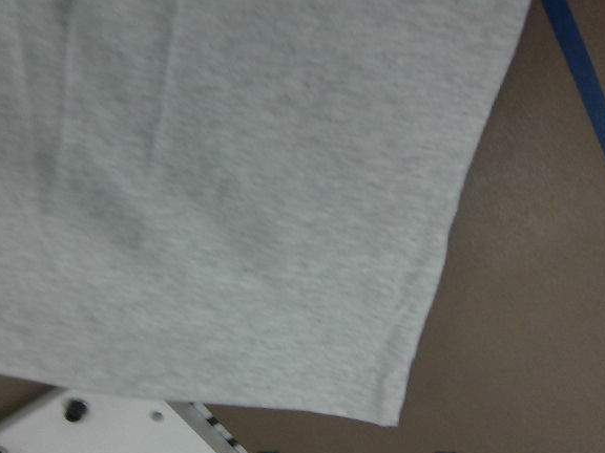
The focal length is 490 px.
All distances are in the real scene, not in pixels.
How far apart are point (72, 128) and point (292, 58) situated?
69mm

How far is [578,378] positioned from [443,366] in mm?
69

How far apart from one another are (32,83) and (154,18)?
41 millimetres

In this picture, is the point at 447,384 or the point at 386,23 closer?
the point at 386,23

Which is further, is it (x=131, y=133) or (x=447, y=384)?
(x=447, y=384)

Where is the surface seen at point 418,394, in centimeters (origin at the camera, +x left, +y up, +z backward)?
(-5.6, -8.1, -23.3)

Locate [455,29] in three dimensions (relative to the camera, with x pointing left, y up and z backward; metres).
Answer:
(-0.045, 0.058, -0.140)

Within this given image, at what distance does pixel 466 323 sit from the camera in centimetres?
22.1

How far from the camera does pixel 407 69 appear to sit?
5.67 inches

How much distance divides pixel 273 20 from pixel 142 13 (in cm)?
3.7

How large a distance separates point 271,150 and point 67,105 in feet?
0.20

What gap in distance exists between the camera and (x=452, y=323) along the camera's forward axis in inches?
8.69

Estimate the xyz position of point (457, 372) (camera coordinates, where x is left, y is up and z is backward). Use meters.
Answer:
(-0.073, -0.069, -0.230)

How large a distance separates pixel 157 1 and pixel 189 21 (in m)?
0.01

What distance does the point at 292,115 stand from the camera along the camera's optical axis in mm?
147

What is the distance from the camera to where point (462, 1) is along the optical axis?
137mm

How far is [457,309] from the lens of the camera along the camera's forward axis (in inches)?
8.60

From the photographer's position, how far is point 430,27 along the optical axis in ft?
0.46

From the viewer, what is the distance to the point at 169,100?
5.65 inches

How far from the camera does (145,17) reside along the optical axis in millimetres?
136
